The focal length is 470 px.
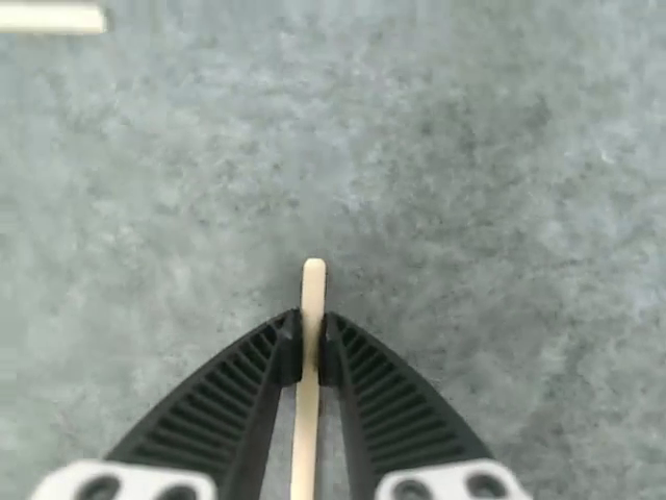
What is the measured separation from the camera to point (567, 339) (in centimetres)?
12.5

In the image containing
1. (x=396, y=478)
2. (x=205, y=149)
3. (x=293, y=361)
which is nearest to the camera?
(x=396, y=478)

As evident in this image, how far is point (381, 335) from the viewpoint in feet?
0.419

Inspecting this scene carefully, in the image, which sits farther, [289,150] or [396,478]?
[289,150]

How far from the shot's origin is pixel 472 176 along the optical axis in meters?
0.131

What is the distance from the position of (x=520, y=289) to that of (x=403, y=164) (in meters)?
0.047

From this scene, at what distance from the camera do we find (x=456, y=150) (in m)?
0.132

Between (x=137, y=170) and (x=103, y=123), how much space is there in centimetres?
1.8

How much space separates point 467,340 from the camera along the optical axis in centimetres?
12.6

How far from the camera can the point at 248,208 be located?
133 mm

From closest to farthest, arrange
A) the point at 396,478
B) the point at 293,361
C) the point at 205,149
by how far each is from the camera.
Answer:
the point at 396,478 < the point at 293,361 < the point at 205,149

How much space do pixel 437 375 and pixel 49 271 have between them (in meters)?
0.113

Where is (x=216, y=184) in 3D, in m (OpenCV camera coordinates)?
(-0.036, -0.019, 0.134)

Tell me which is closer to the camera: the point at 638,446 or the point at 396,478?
the point at 396,478

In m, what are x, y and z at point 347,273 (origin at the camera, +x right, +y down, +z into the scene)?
(0.001, 0.006, 0.130)

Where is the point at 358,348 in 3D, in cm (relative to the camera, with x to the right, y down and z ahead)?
(0.4, 2.3, 11.3)

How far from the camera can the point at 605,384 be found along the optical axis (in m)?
0.123

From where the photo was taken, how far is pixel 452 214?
5.11 inches

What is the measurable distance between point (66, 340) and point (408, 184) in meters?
0.106

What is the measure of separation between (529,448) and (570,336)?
31mm

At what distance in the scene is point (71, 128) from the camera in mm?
139

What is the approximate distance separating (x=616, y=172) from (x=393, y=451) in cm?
9.8

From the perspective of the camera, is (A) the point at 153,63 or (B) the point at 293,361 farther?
(A) the point at 153,63
